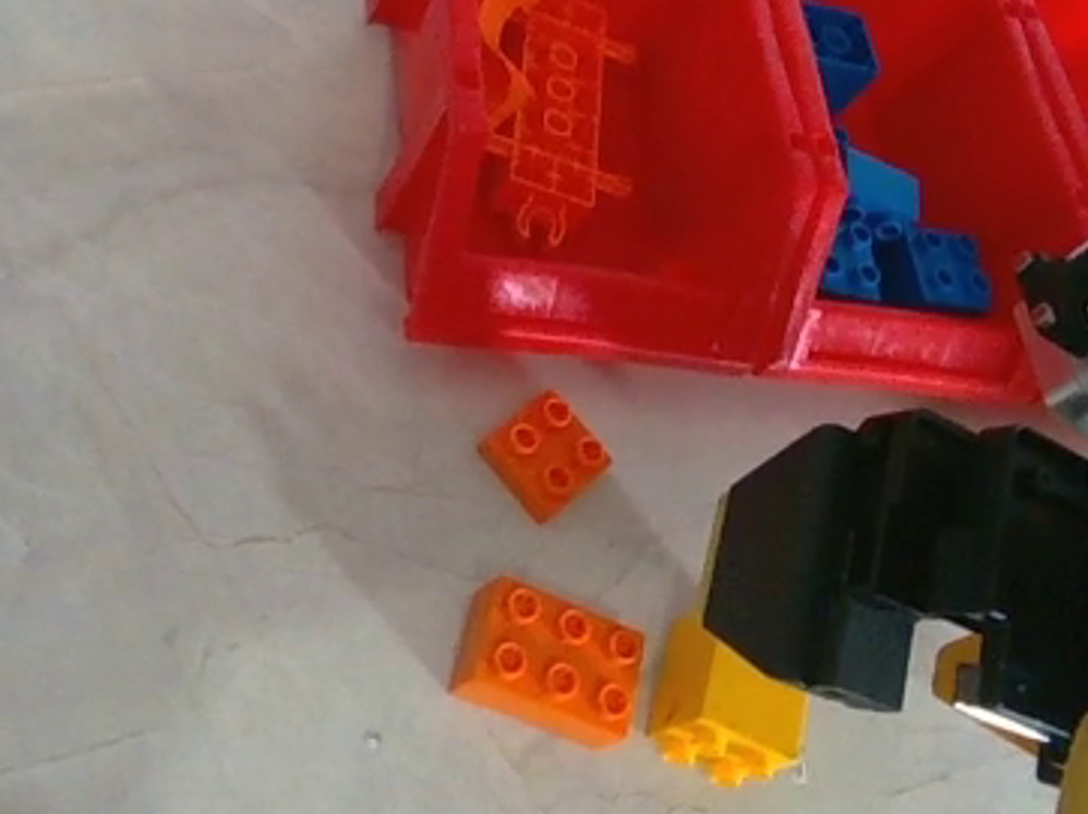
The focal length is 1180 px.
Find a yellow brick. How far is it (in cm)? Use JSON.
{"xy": [731, 722], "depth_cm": 32.3}
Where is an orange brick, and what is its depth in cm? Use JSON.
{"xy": [545, 662], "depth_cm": 32.5}
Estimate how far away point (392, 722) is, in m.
0.32
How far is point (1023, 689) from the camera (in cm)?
22.5
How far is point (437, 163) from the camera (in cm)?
35.3
